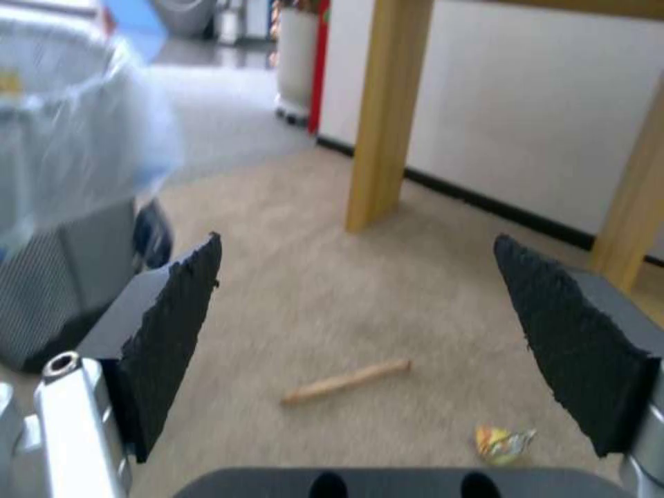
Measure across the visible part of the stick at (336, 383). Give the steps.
Real size ~ 24.0 cm
Edge pixels: (280, 400), (412, 361)
Apparent size = sqrt((412 - 280)**2 + (400 - 361)**2) = 138 px
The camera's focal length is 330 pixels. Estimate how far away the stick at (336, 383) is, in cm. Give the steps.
Depth = focal length * real size / apparent size = 330 * 24.0 / 138 = 57.4 cm
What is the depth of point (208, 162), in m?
1.183
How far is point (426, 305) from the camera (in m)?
0.737
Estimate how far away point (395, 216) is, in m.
1.078
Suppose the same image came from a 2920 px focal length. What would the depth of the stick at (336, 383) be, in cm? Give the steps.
Depth = focal length * real size / apparent size = 2920 * 24.0 / 138 = 507.8 cm
